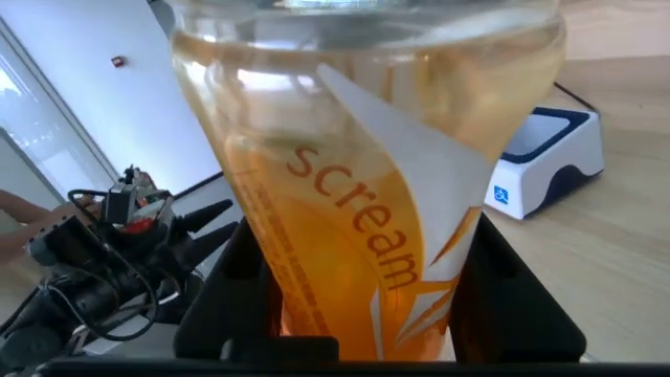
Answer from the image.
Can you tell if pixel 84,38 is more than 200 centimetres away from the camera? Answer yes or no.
yes
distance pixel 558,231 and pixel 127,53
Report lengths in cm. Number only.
304.8
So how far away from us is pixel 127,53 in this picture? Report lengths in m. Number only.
2.568
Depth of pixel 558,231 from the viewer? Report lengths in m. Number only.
0.309
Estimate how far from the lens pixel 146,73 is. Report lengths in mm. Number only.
2654
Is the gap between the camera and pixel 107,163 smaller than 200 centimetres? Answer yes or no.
no
